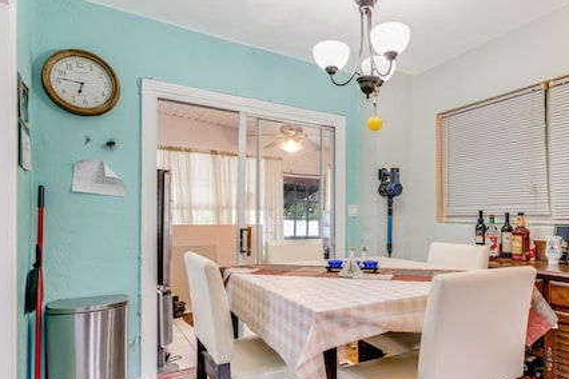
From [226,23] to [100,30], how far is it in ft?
2.70

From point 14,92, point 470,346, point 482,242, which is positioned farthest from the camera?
point 482,242

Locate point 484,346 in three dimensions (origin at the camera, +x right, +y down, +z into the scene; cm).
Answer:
(64, 50, 113)

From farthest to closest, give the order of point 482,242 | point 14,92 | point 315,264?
point 482,242, point 315,264, point 14,92

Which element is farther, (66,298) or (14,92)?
(66,298)

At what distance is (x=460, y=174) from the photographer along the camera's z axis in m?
3.26

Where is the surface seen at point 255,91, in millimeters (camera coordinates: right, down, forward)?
(-212, -792, 3337)

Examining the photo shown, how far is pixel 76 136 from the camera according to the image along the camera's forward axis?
273 cm

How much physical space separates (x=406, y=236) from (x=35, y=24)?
3249mm

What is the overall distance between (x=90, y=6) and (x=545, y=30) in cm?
307

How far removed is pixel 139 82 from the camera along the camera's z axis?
2950 millimetres

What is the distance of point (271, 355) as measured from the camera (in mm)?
1646

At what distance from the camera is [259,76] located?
3.36 metres

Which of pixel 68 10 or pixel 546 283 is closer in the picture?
pixel 546 283

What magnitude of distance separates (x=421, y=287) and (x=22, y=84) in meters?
2.18

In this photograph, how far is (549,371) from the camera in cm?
185

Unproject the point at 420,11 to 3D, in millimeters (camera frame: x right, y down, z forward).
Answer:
(941, -1216, 2677)

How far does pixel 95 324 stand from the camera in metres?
2.35

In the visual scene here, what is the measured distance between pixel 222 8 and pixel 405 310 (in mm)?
2412

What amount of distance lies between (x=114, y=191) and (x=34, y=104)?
2.15 ft

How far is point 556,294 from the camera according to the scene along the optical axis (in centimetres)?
185

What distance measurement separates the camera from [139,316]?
2.80m

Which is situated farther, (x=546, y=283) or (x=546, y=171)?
(x=546, y=171)
